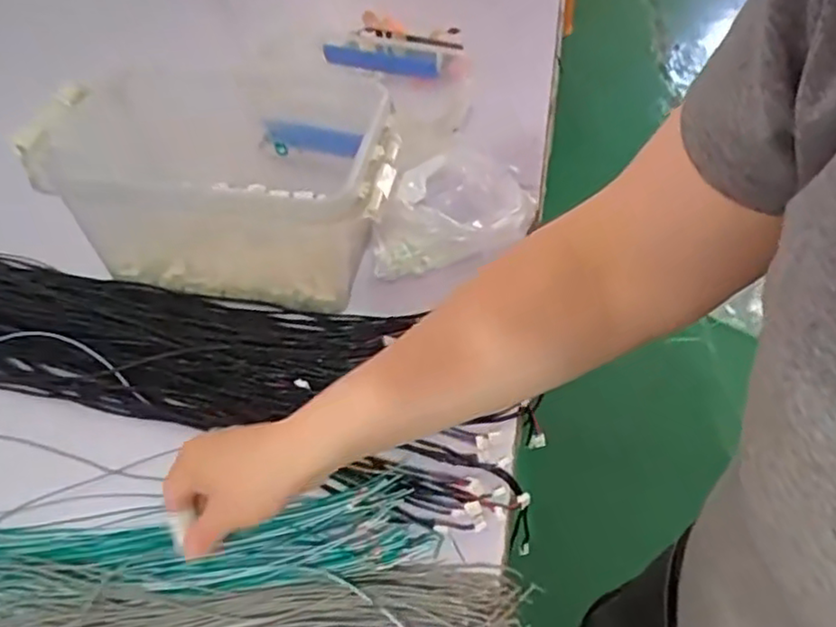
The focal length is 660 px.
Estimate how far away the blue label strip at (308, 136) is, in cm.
67.9
